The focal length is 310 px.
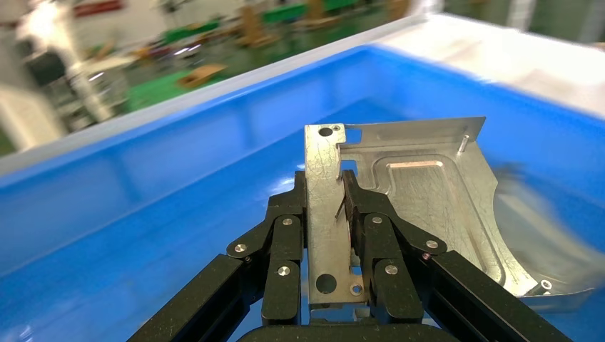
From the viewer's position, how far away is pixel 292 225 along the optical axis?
0.122 m

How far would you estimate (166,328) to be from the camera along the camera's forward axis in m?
0.078
